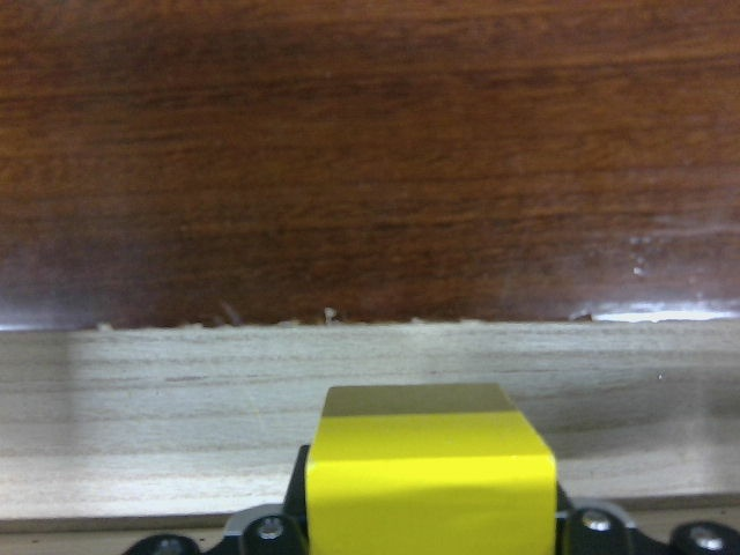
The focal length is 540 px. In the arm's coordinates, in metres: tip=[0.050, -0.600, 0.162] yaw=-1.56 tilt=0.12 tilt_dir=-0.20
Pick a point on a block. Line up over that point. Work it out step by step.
Block: pixel (428, 474)
Spot straight below the gripper: (414, 471)
Offset right in the image ≈ -0.001 m
Offset up in the image ≈ 0.016 m
Image right, in the arm's axes = (cos(yaw), sin(yaw)) = (cos(-1.56), sin(-1.56)) = (0.011, -1.000)
Image up, in the arm's axes = (-sin(yaw), cos(yaw)) = (1.000, 0.011)
Move = offset right × image right + offset up × image up = -0.001 × (0.011, -1.000) + 0.016 × (1.000, 0.011) = (0.016, 0.001) m
Goal = tip + move = (0.050, -0.600) + (0.016, 0.001) = (0.066, -0.599) m
Distance to move = √(0.016² + 0.001²) = 0.016 m
Lined up already (within 0.02 m)? 0.016 < 0.02, so yes
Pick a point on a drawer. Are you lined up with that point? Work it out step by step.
Drawer: pixel (175, 416)
Spot straight below the gripper: (414, 471)
Offset right in the image ≈ -0.087 m
Offset up in the image ≈ 0.008 m
Image right, in the arm's axes = (cos(yaw), sin(yaw)) = (cos(-1.56), sin(-1.56)) = (0.011, -1.000)
Image up, in the arm's axes = (-sin(yaw), cos(yaw)) = (1.000, 0.011)
Move = offset right × image right + offset up × image up = -0.087 × (0.011, -1.000) + 0.008 × (1.000, 0.011) = (0.007, 0.087) m
Goal = tip + move = (0.050, -0.600) + (0.007, 0.087) = (0.057, -0.513) m
Distance to move = √(0.007² + 0.087²) = 0.087 m
Lined up (within 0.02 m)? 0.087 ≥ 0.02, so no
